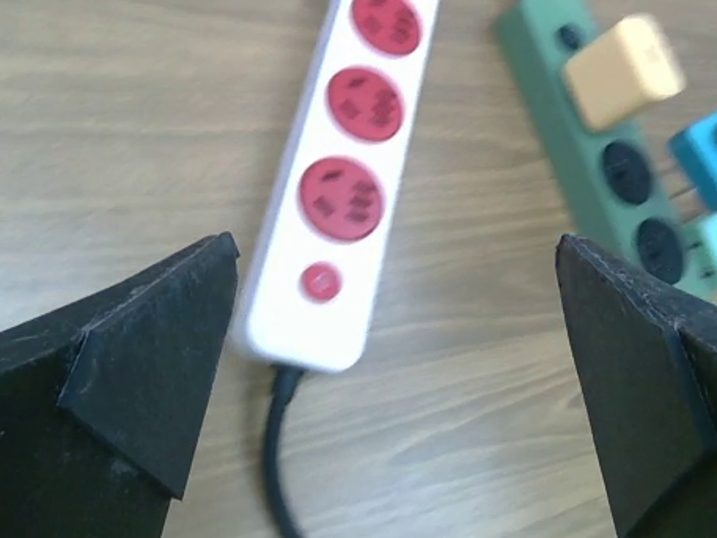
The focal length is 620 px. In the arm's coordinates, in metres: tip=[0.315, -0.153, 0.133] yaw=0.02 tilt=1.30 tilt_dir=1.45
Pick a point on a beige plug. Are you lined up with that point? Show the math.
Beige plug: at (628, 68)
Where the gripper would land if lowered vertically: (295, 307)
Error right in the picture ≈ 0.139 m
Error up in the picture ≈ 0.114 m
Picture right, in the arm's axes = (cos(yaw), sin(yaw)) = (cos(0.02), sin(0.02)) = (1.000, 0.020)
Picture up, in the arm's axes = (-sin(yaw), cos(yaw)) = (-0.020, 1.000)
Move = error right * picture right + error up * picture up = 0.139 * (1.000, 0.020) + 0.114 * (-0.020, 1.000) = (0.137, 0.117) m
New position = tip + move = (0.315, -0.153) + (0.137, 0.117) = (0.452, -0.036) m
Distance to move = sqrt(0.137^2 + 0.117^2) = 0.180 m
Lined up (within 0.02 m)? 0.180 >= 0.02, so no
